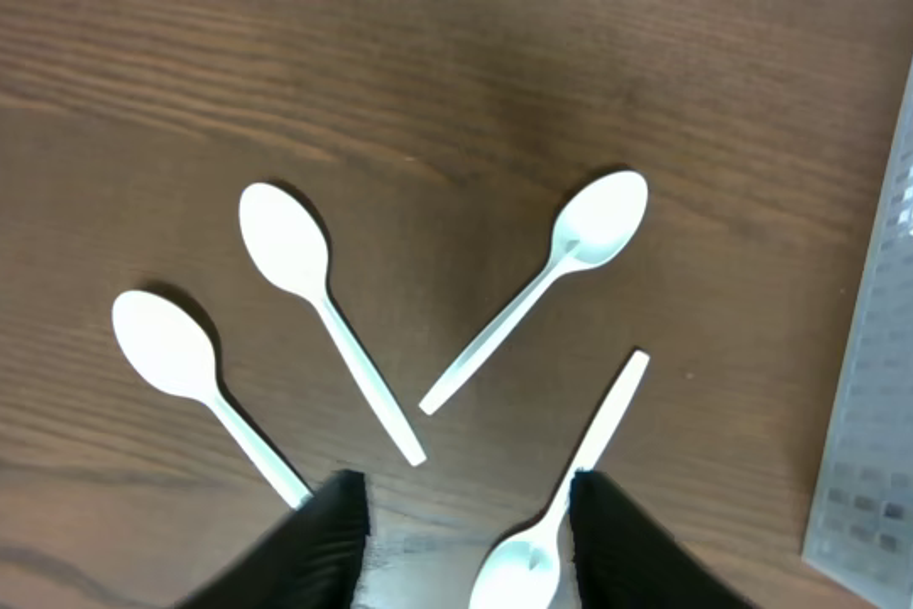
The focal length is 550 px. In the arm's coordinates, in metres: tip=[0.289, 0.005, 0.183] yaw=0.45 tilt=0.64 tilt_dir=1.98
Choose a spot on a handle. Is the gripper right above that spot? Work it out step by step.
Handle: pixel (366, 374)
Going straight down, the gripper lands at: (447, 436)
Error right in the image ≈ -0.043 m
Error up in the image ≈ 0.032 m
Image right, in the arm's axes = (cos(yaw), sin(yaw)) = (cos(0.45), sin(0.45)) = (0.900, 0.435)
Image up, in the arm's axes = (-sin(yaw), cos(yaw)) = (-0.435, 0.900)
Move = error right × image right + error up × image up = -0.043 × (0.900, 0.435) + 0.032 × (-0.435, 0.900) = (-0.053, 0.010) m
Target = tip + move = (0.289, 0.005) + (-0.053, 0.010) = (0.236, 0.015) m
Distance to move = √((-0.053)² + 0.010²) = 0.054 m
Lined up (within 0.02 m)? 0.054 ≥ 0.02, so no
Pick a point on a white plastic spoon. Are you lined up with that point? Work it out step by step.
White plastic spoon: pixel (279, 229)
Going straight down, the gripper lands at: (447, 436)
Error right in the image ≈ -0.090 m
Error up in the image ≈ 0.106 m
Image right, in the arm's axes = (cos(yaw), sin(yaw)) = (cos(0.45), sin(0.45)) = (0.900, 0.435)
Image up, in the arm's axes = (-sin(yaw), cos(yaw)) = (-0.435, 0.900)
Move = error right × image right + error up × image up = -0.090 × (0.900, 0.435) + 0.106 × (-0.435, 0.900) = (-0.127, 0.056) m
Target = tip + move = (0.289, 0.005) + (-0.127, 0.056) = (0.162, 0.061) m
Distance to move = √((-0.127)² + 0.056²) = 0.139 m
Lined up (within 0.02 m)? 0.139 ≥ 0.02, so no
